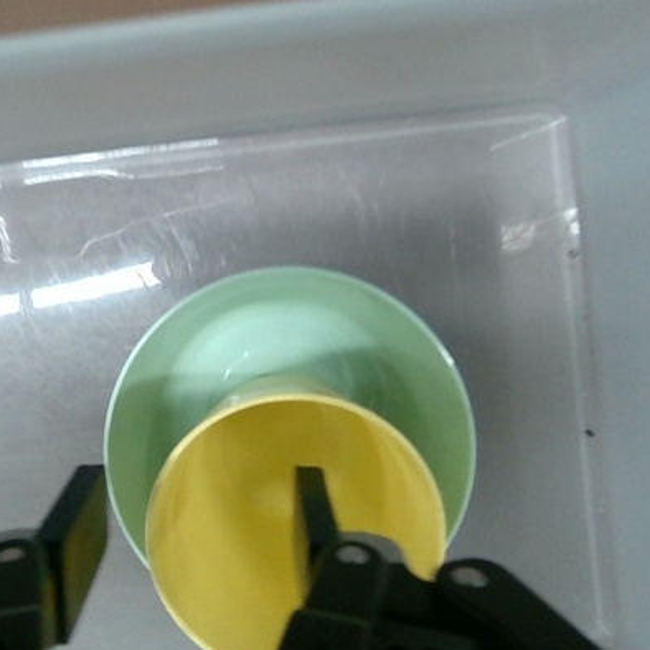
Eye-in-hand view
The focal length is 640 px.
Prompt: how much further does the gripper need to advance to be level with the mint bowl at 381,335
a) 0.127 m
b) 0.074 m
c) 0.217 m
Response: b

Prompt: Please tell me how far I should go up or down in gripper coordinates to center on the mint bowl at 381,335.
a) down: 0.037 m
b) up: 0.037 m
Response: b

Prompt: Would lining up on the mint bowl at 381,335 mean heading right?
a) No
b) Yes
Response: b

